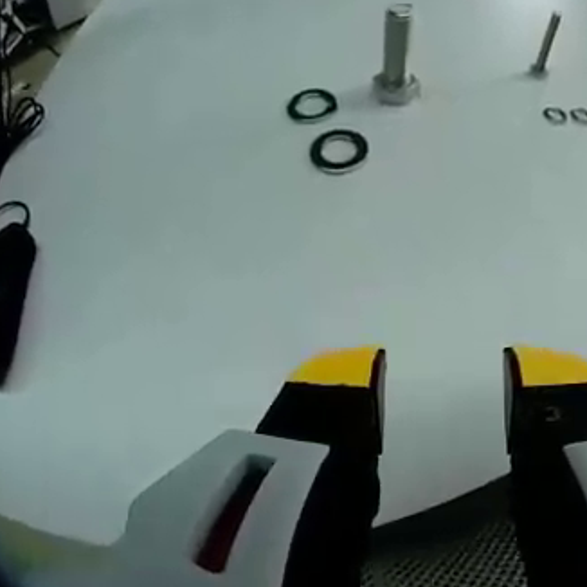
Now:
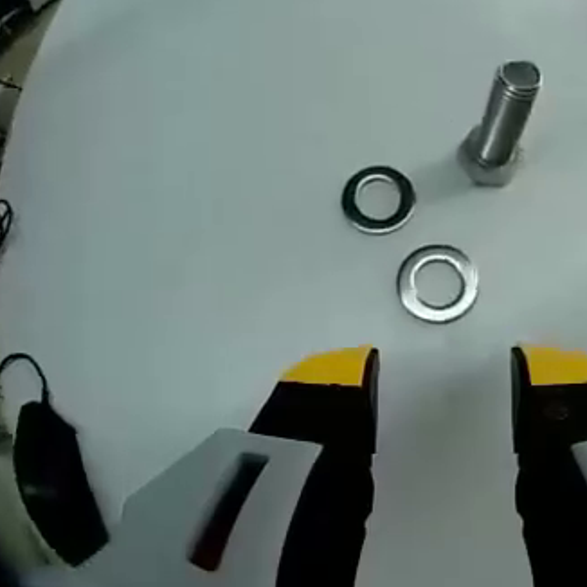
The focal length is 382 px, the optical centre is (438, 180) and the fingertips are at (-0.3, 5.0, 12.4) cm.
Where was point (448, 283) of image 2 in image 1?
[346, 151]
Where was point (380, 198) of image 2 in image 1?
[312, 105]
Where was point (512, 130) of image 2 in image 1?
[399, 49]
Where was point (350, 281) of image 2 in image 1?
[278, 153]
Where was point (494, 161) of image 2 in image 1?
[394, 82]
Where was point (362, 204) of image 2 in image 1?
[300, 108]
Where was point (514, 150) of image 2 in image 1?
[407, 71]
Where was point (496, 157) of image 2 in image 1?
[393, 77]
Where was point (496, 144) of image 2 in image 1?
[389, 63]
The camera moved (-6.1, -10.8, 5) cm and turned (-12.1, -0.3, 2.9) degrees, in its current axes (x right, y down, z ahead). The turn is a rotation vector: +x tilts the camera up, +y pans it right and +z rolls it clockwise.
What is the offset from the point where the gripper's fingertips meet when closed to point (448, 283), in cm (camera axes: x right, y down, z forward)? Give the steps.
In image 1: (346, 151)
Lens distortion: small
With the camera's turn undone = (346, 151) rotated by (12.1, 0.3, -2.9) degrees = (341, 72)
Parallax in y = 72 − 283 = -211 px
Pixels from centre = 72 − 180 = -108 px
Depth = (focal length × move down − pixels from centre × move ahead) / parallax = (382 × (-10.8) − (-108) × 5) / (-211) = (-4125.6 − (-540)) / (-211) = -3585.6 / (-211) = 17.0 cm
Right of the camera = (x − centre x) × depth / focal length = (448 − 438) × 17.0 / 382 = 0.4 cm
Down from the camera = (y − centre y) × depth / focal length = (283 − 180) × 17.0 / 382 = 4.6 cm
From the fingertips = (right, down, depth) − fingertips = (0.4, 4.6, 17.0) − (-0.3, 5.0, 12.4) = (0.7, -0.4, 4.6) cm
Between the fingers? no
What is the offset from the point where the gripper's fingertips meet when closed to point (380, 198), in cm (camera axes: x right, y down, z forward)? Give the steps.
In image 1: (312, 105)
Lens distortion: small
With the camera's turn undone = (312, 105) rotated by (12.1, 0.3, -2.9) degrees = (300, 24)
Parallax in y = 24 − 198 = -174 px
Pixels from centre = 24 − 180 = -156 px
Depth = (focal length × move down − pixels from centre × move ahead) / parallax = (382 × (-10.8) − (-156) × 5) / (-174) = (-4125.6 − (-780)) / (-174) = -3345.6 / (-174) = 19.2 cm
Right of the camera = (x − centre x) × depth / focal length = (380 − 438) × 19.2 / 382 = -2.9 cm
Down from the camera = (y − centre y) × depth / focal length = (198 − 180) × 19.2 / 382 = 0.9 cm
From the fingertips = (right, down, depth) − fingertips = (-2.9, 0.9, 19.2) − (-0.3, 5.0, 12.4) = (-2.6, -4.1, 6.8) cm
Between the fingers? no
